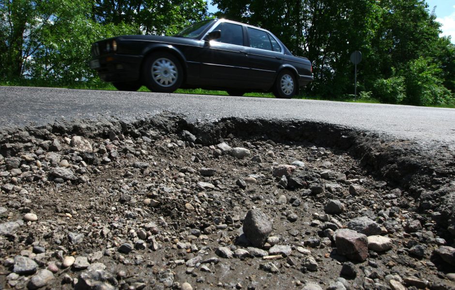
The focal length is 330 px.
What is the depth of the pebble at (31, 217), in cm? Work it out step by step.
Opposite edges: (23, 216), (37, 218)
Physical size ≈ 7.2 cm
Size in the image = √((37 - 23)² + (218 - 216)²) = 14 px
Distance = focal length · physical size / size in the image = 330 · 7.2 / 14 = 169.7 cm
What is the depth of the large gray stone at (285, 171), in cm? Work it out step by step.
Opposite edges: (273, 170), (294, 170)
Physical size ≈ 16.8 cm
Size in the image = 294 - 273 = 21 px
Distance = focal length · physical size / size in the image = 330 · 16.8 / 21 = 264.0 cm
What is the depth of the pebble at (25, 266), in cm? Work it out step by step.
Opposite edges: (13, 265), (38, 265)
Physical size ≈ 10.1 cm
Size in the image = 38 - 13 = 25 px
Distance = focal length · physical size / size in the image = 330 · 10.1 / 25 = 133.3 cm
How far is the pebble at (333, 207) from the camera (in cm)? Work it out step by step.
Opposite edges: (324, 208), (345, 208)
Physical size ≈ 13.4 cm
Size in the image = 345 - 324 = 21 px
Distance = focal length · physical size / size in the image = 330 · 13.4 / 21 = 210.6 cm
